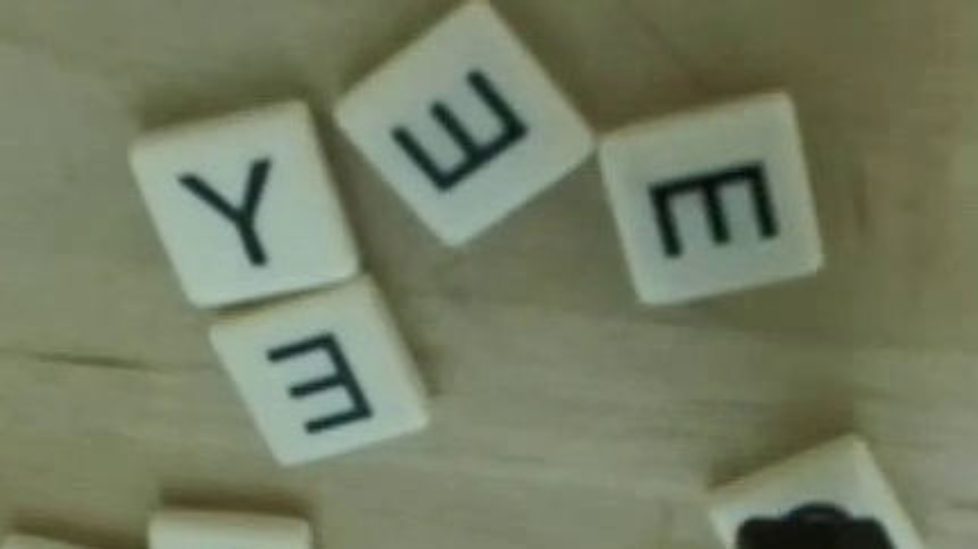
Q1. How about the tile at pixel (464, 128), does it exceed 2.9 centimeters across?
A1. No

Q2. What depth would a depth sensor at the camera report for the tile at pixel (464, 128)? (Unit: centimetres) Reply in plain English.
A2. Roughly 15.8 centimeters from the viewpoint.

